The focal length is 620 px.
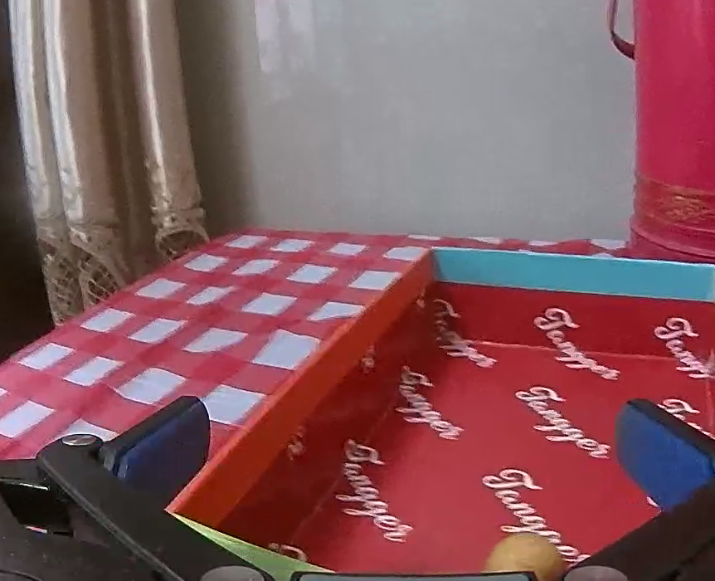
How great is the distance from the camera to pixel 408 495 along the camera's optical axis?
9.81 inches

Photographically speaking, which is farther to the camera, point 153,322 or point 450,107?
point 450,107

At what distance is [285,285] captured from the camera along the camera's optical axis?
1.617 ft

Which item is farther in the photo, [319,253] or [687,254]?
[319,253]

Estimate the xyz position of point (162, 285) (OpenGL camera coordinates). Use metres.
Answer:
(-0.169, 0.003, -0.521)

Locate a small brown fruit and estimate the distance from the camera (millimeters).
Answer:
(524,556), 178 millimeters

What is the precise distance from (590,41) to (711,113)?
18.9 cm

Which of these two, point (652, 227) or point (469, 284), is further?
point (652, 227)

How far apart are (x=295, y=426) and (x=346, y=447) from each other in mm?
47

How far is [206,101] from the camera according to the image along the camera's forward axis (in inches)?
27.31

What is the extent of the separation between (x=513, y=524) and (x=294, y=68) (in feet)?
1.764

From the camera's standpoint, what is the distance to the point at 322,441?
9.90 inches

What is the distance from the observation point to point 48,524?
8.8 cm

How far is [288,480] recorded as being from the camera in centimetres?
22.7

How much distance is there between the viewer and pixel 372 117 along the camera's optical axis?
61.4 centimetres

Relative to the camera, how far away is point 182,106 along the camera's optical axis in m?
0.646

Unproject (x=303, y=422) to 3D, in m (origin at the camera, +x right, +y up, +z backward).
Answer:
(-0.022, -0.052, -0.238)

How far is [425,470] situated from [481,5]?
0.440 meters
